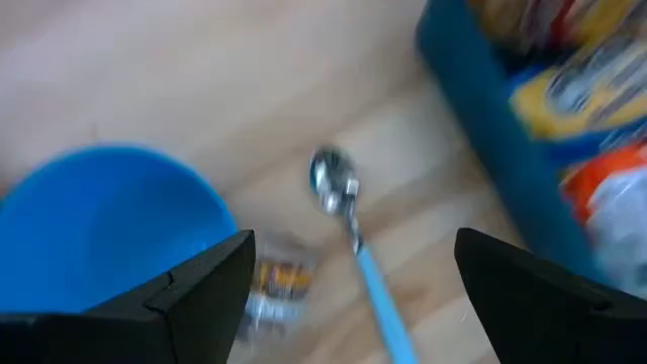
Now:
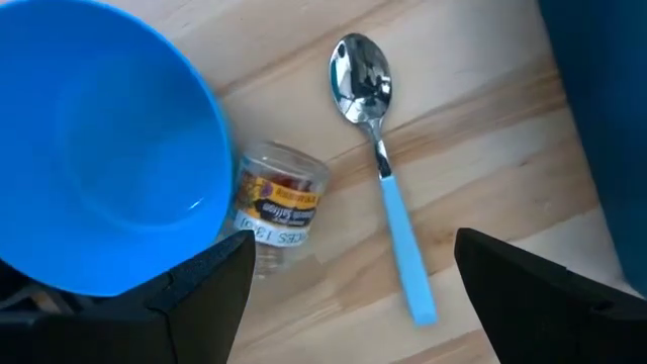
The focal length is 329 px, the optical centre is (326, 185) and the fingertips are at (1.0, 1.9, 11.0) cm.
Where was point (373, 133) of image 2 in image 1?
[347, 217]
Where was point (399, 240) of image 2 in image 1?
[379, 302]
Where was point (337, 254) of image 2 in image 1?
[327, 321]
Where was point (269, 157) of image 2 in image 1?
[269, 243]
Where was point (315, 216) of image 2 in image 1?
[309, 290]
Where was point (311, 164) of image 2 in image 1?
[302, 247]
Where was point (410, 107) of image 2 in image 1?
[373, 192]
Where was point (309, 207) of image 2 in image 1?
[304, 283]
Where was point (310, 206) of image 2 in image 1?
[305, 282]
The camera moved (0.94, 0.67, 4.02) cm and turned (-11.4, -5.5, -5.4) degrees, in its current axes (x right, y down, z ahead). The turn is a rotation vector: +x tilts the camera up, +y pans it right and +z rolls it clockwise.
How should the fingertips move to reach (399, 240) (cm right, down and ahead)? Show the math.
Same point in image 1: (379, 302)
Lens distortion: small
With the camera's turn undone = (379, 302) rotated by (11.4, 5.5, 5.4) degrees = (401, 239)
Shift in x = 401 - 399 = 2 px, too small to triangulate
Depth by eye ~ 17.4 cm
Right of the camera = (x - centre x) * depth / focal length = (399 - 326) * 17.4 / 329 = 3.9 cm
Down from the camera = (y - centre y) * depth / focal length = (240 - 185) * 17.4 / 329 = 2.9 cm
Offset = (right, down, depth) - fingertips = (3.9, 2.9, 17.4) - (1.0, 1.9, 11.0) = (2.9, 1.0, 6.4) cm
Between the fingers? no
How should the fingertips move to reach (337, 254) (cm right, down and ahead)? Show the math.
Same point in image 1: (327, 321)
Lens distortion: small
With the camera's turn undone = (327, 321) rotated by (11.4, 5.5, 5.4) degrees = (349, 251)
Shift in x = 349 - 337 = 12 px
Pixels from centre = 349 - 326 = 23 px
Depth = (focal length * move right - pixels from centre * move ahead) / shift = (329 * 0.94 - 23 * 4.02) / 12 = (309.26 - 92.46) / 12 = 216.8 / 12 = 18.1 cm
Right of the camera = (x - centre x) * depth / focal length = (337 - 326) * 18.1 / 329 = 0.6 cm
Down from the camera = (y - centre y) * depth / focal length = (254 - 185) * 18.1 / 329 = 3.8 cm
Offset = (right, down, depth) - fingertips = (0.6, 3.8, 18.1) - (1.0, 1.9, 11.0) = (-0.4, 1.9, 7.1) cm
Between the fingers? no
